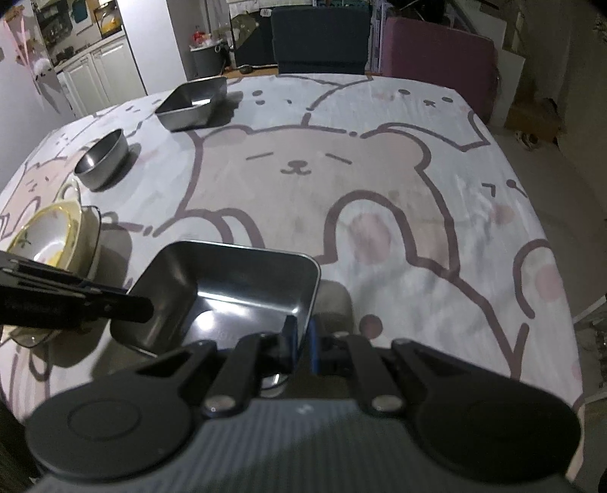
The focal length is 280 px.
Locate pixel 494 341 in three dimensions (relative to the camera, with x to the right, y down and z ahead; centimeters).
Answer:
(16.8, 7.4, 19.9)

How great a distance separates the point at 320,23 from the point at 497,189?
0.99 m

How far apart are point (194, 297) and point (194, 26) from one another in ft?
8.36

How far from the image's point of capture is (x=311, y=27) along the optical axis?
83.7 cm

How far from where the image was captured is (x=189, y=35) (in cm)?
161.4

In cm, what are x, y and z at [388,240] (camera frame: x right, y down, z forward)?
(8.1, -1.7, 26.4)

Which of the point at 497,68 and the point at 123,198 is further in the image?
the point at 497,68

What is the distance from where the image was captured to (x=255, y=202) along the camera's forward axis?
0.30 metres

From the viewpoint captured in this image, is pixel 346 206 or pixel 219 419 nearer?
pixel 219 419

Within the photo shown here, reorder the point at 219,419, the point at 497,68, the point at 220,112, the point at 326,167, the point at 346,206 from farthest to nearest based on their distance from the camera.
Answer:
1. the point at 497,68
2. the point at 220,112
3. the point at 326,167
4. the point at 346,206
5. the point at 219,419

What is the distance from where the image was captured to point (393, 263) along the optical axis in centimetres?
25.0

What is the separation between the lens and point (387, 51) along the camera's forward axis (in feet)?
4.44

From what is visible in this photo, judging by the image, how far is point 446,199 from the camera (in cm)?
29.0

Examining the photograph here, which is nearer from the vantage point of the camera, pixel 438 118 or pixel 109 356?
pixel 109 356

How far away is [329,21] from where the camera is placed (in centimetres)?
79.9

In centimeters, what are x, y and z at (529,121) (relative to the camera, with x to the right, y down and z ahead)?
(198.8, -119.6, 167.0)

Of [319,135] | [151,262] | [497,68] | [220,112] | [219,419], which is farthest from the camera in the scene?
[497,68]

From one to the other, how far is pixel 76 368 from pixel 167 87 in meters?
2.45

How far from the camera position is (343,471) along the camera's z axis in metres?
0.04

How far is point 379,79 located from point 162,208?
0.49m

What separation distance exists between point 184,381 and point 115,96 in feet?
9.79

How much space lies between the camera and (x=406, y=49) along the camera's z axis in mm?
1286

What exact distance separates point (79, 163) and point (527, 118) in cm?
287.9
